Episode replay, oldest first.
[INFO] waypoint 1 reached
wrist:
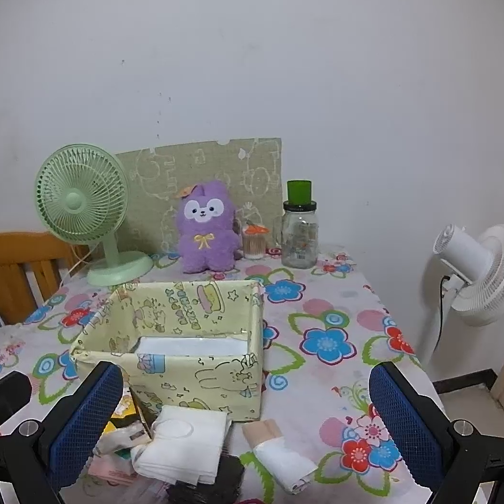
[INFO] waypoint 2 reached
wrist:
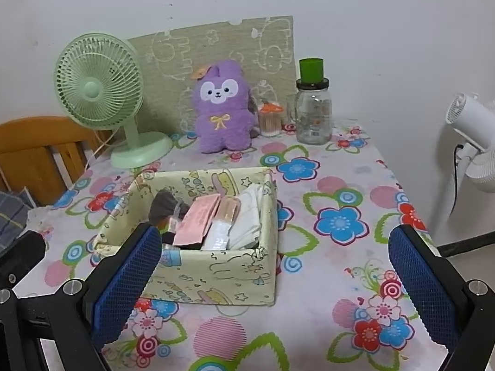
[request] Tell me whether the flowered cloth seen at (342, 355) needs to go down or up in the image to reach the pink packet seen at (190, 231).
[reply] Up
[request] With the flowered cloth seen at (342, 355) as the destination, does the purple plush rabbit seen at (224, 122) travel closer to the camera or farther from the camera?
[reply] Closer
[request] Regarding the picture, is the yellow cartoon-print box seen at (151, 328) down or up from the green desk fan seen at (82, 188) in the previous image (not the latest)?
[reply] Down
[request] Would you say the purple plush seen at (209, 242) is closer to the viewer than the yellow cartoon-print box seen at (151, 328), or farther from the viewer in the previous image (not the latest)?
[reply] Farther
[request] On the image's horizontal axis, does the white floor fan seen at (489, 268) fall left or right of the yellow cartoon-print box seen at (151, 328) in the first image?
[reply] Right
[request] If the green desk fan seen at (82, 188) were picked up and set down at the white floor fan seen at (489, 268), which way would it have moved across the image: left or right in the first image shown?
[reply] Right
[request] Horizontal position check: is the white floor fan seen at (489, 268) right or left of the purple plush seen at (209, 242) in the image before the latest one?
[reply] Right
